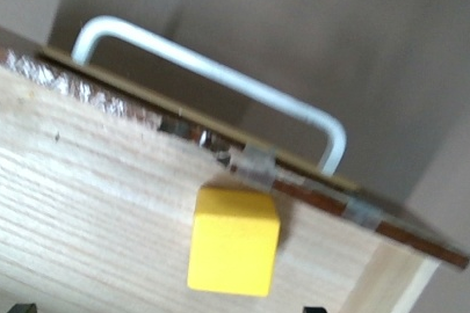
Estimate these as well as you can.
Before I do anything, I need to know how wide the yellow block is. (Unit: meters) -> 0.049 m
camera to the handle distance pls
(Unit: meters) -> 0.248 m
